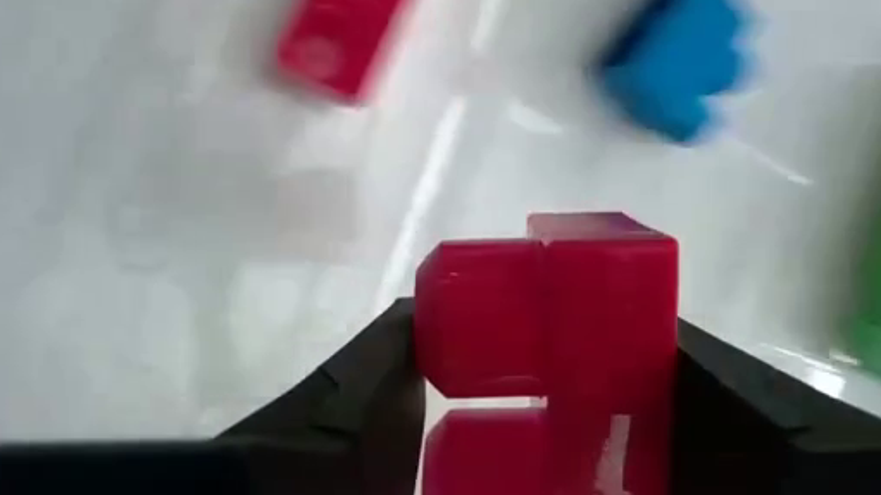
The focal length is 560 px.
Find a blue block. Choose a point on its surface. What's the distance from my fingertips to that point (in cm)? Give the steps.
Where the fingertips would meet: pixel (525, 334), depth ≈ 10.9 cm
Blue block: pixel (671, 64), depth ≈ 24.2 cm
Ahead = object depth - fingertip depth = 24.2 - 10.9 = 13.3 cm
Right of the fingertips ≈ 7.6 cm
Down from the fingertips ≈ -9.4 cm
Distance = sqrt(ahead^2 + right^2 + down^2) = sqrt(13.3^2 + 7.6^2 + (-9.4)^2) = 18.0 cm
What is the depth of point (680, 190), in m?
0.29
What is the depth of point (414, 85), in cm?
22.8
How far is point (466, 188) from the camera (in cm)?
24.3
